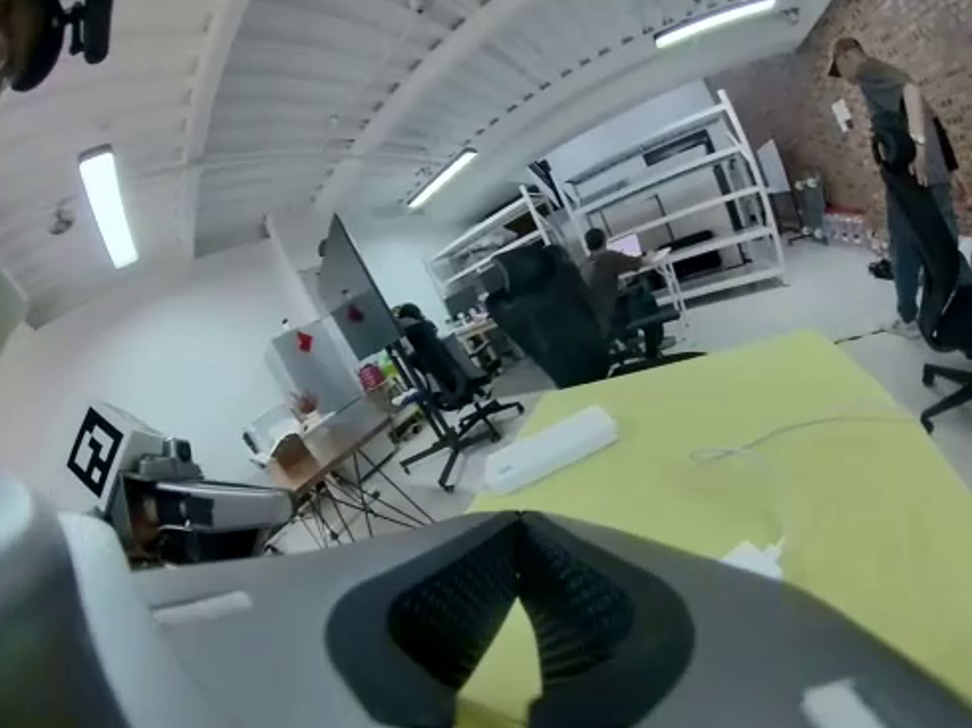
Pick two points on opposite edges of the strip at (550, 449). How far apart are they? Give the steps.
True size ≈ 22.2 cm
Edges: (484, 479), (615, 421)
Size in the image = √((615 - 484)² + (479 - 421)²) = 143 px
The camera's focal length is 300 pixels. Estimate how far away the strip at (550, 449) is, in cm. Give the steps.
Depth = focal length · true size / size in the image = 300 · 22.2 / 143 = 46.6 cm
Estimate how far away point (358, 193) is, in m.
3.14
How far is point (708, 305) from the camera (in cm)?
282.4
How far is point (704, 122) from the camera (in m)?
2.28
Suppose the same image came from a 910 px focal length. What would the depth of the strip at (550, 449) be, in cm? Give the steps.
Depth = focal length · true size / size in the image = 910 · 22.2 / 143 = 141.3 cm
